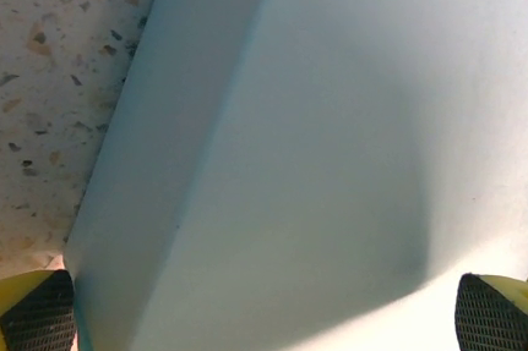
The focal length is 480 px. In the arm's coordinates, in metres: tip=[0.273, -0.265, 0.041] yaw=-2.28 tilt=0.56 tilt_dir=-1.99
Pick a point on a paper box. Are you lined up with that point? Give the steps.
Paper box: at (358, 111)
Going straight down, the gripper lands at: (266, 297)
Offset right in the image ~ 0.011 m
Offset up in the image ~ 0.040 m
Image right, in the arm's axes = (cos(yaw), sin(yaw)) = (cos(-2.28), sin(-2.28)) = (-0.651, -0.759)
Image up, in the arm's axes = (-sin(yaw), cos(yaw)) = (0.759, -0.651)
Move = offset right * image right + offset up * image up = 0.011 * (-0.651, -0.759) + 0.040 * (0.759, -0.651) = (0.023, -0.034) m
Goal = tip + move = (0.273, -0.265) + (0.023, -0.034) = (0.296, -0.299) m
Length of the move = sqrt(0.023**2 + (-0.034)**2) = 0.041 m
Lined up (within 0.02 m)? 0.041 >= 0.02, so no
